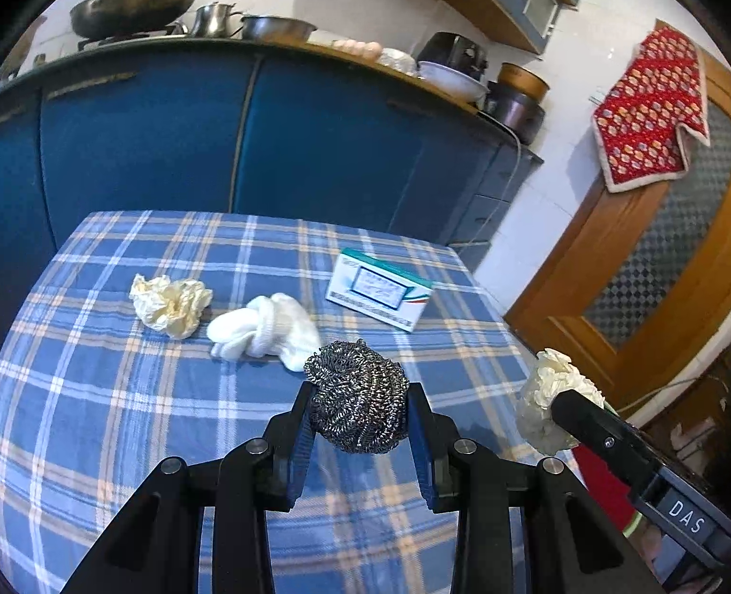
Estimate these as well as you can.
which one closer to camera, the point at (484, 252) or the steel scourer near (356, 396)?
the steel scourer near (356, 396)
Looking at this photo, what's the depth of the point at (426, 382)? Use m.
0.242 m
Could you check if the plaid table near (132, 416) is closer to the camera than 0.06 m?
no
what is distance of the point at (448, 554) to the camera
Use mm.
132 mm
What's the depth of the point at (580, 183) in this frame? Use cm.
96.8 cm
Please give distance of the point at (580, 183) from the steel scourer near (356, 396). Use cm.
139.2 cm
